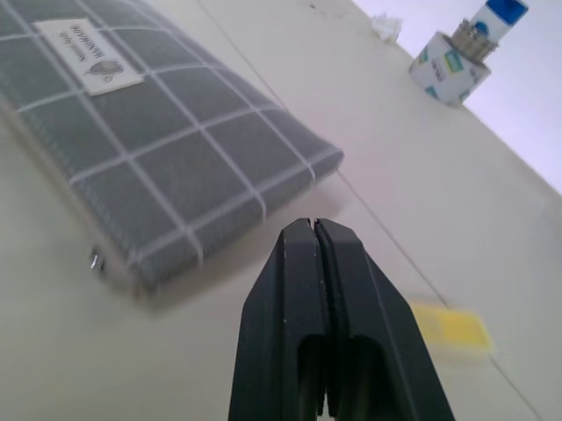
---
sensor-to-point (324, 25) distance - 48.2 cm
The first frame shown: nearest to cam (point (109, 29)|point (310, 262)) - point (310, 262)
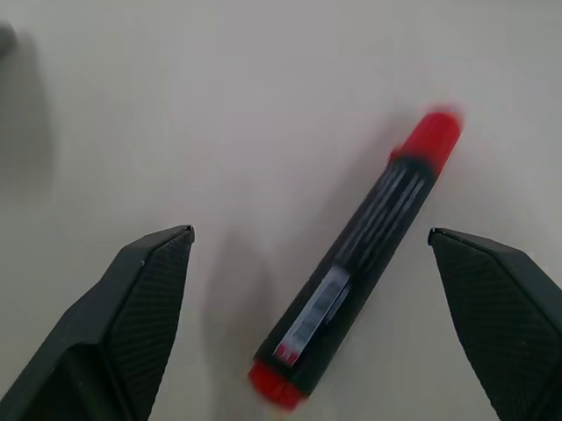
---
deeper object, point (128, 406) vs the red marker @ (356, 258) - the red marker @ (356, 258)
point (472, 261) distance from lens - 7.9 cm
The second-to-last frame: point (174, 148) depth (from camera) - 15.6 cm
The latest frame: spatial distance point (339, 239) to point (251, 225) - 3.4 cm
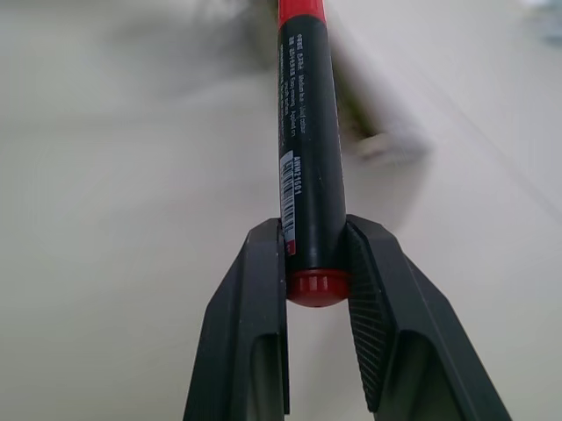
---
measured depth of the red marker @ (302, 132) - 9.9 cm
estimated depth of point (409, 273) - 6.7 cm
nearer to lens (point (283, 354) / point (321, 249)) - point (283, 354)
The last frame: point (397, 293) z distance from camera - 6.3 cm
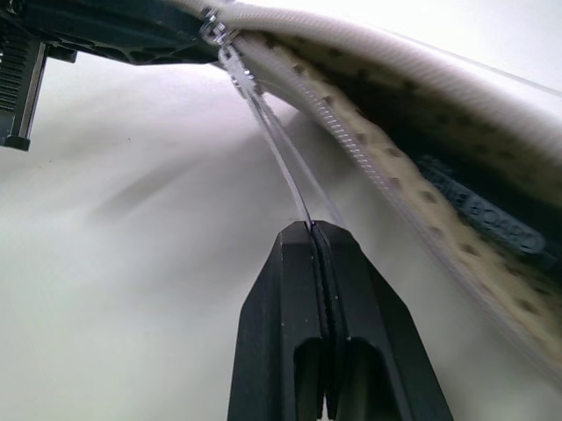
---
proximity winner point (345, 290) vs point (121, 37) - point (345, 290)
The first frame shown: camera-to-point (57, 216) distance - 13.6 cm
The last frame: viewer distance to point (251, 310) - 6.7 cm
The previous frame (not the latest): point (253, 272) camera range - 6.9 cm
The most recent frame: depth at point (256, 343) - 6.0 cm
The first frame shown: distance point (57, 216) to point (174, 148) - 5.5 cm
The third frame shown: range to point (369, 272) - 6.9 cm
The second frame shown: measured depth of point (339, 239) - 11.4 cm
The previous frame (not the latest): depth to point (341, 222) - 9.0 cm
